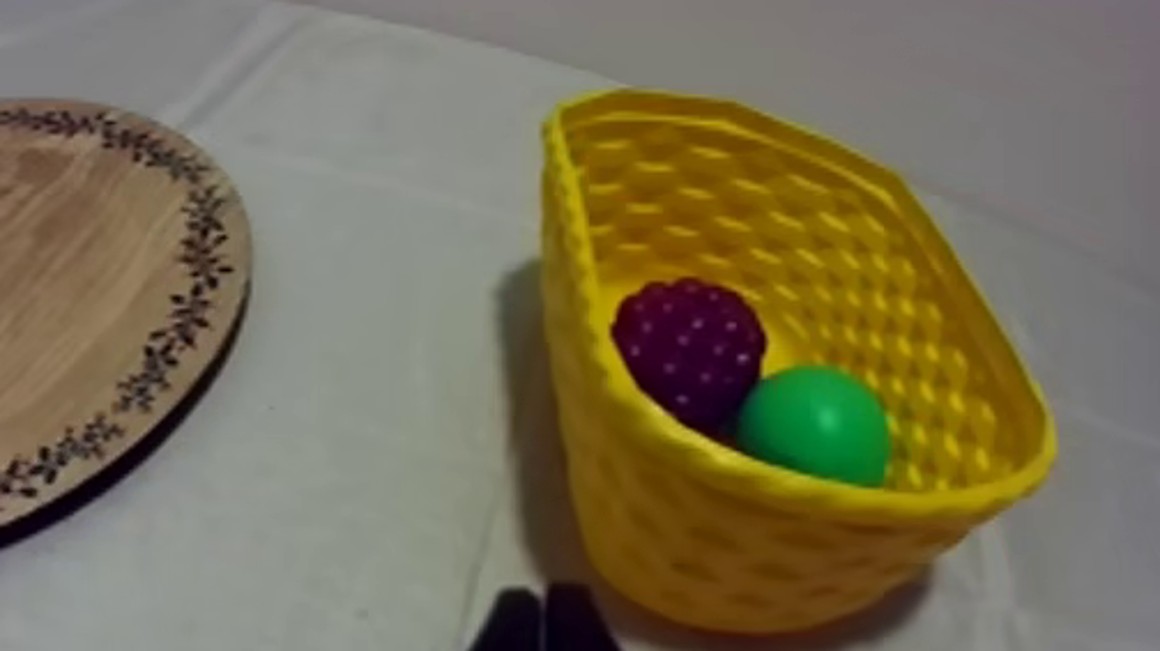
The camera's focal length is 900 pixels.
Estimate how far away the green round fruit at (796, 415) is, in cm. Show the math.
Real size: about 6.3 cm
Edge pixels: (744, 402), (892, 439)
Size in pixels = sqrt((892 - 744)^2 + (439 - 402)^2) = 153 px
Depth = focal length * real size / size in pixels = 900 * 6.3 / 153 = 37.1 cm
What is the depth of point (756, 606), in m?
0.294
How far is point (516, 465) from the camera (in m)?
0.352
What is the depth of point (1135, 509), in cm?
44.4
